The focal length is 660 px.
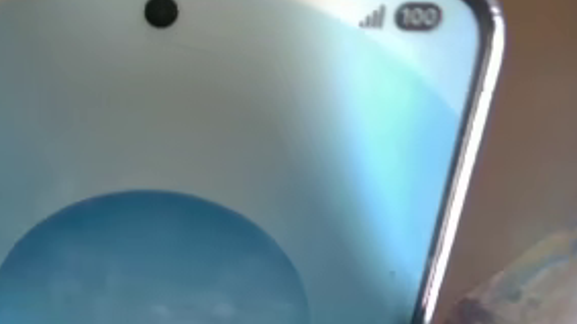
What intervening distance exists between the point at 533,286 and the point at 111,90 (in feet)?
10.779

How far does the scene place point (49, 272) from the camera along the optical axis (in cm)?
7.8

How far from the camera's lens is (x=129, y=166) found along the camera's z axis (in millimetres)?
74

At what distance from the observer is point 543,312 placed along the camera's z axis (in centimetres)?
306.8

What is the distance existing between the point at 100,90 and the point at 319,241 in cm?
3.2

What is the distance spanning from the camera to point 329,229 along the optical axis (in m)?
0.082

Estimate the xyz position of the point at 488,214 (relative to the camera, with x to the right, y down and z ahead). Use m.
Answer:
(0.253, 0.069, 0.939)

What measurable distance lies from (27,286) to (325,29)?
47mm

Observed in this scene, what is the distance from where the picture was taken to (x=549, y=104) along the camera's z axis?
887mm

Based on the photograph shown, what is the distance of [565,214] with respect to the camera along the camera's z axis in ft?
3.097

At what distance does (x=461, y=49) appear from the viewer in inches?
2.96

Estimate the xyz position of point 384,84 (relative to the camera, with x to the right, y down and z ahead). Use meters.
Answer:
(0.010, -0.008, 0.075)

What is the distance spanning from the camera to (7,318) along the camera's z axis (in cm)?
7.9

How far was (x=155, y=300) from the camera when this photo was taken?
0.082 metres

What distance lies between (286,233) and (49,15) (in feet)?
0.123

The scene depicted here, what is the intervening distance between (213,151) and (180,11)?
0.017m

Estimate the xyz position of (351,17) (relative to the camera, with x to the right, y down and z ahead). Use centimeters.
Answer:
(0.6, -1.5, 7.2)
